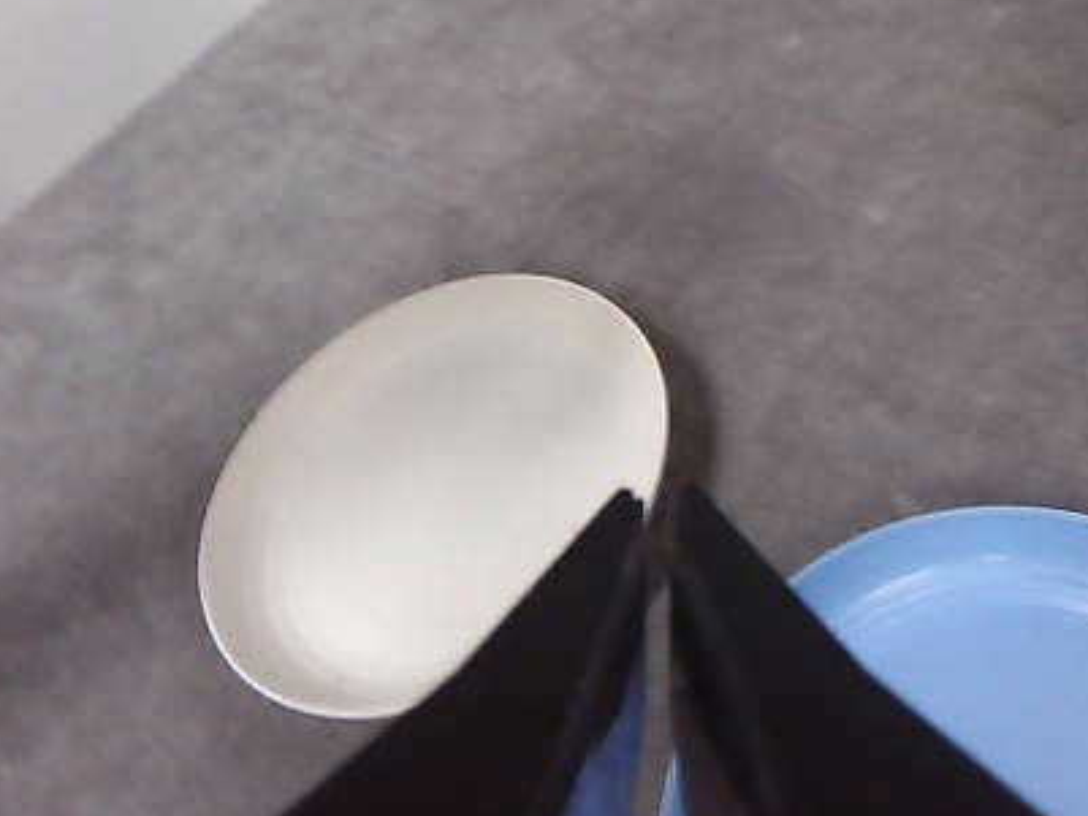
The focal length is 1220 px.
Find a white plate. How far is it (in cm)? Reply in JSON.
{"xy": [427, 462], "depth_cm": 52.1}
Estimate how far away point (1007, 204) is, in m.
0.52
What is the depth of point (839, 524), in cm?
44.0
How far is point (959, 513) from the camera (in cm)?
40.1
